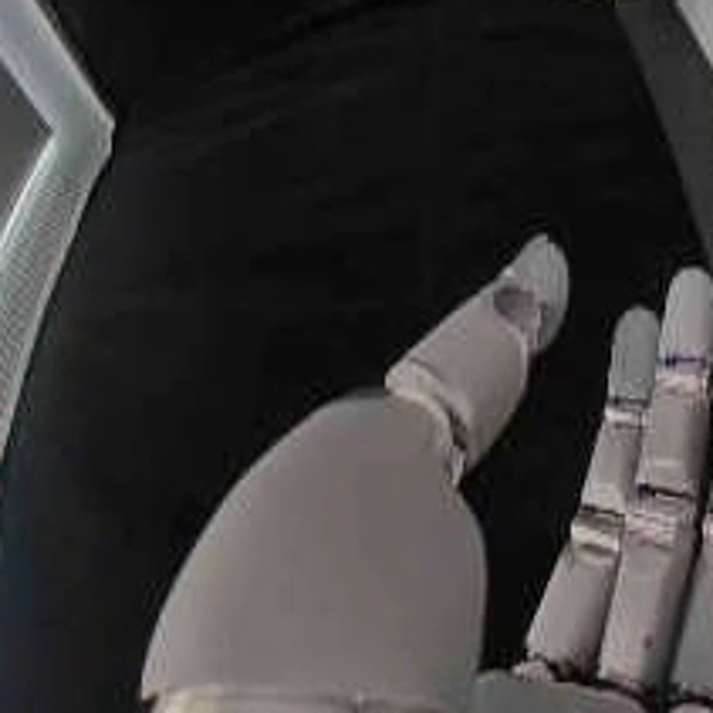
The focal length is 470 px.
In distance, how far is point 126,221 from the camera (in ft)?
4.79

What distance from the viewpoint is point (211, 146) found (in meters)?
1.46

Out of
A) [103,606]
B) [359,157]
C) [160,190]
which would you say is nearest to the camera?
[103,606]

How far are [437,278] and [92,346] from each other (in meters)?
0.95

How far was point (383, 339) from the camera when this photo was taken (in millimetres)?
823

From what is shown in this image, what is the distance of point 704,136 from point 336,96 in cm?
115.9

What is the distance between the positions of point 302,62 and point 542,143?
993 mm

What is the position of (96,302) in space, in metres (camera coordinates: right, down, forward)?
(-0.781, -0.137, 1.304)

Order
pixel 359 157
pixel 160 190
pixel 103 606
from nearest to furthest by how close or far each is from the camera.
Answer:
pixel 103 606
pixel 359 157
pixel 160 190

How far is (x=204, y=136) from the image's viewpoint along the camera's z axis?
4.995 feet

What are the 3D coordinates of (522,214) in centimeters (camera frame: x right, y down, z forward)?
(30.4, -22.2, 82.3)

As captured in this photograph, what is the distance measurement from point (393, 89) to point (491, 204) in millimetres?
521

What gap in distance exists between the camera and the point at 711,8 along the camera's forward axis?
256 millimetres

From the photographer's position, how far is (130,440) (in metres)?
0.97

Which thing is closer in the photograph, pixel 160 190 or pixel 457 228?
pixel 457 228

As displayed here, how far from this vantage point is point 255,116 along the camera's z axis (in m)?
1.45

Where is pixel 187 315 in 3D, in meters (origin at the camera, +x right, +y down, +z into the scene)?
(-0.401, -0.079, 1.083)

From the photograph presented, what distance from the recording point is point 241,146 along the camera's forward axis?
1377mm

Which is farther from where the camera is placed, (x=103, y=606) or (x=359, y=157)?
(x=359, y=157)

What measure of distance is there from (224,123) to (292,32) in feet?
1.41

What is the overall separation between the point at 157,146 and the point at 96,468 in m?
1.06

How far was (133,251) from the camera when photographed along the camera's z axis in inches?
52.84

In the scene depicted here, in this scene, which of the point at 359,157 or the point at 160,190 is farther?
the point at 160,190
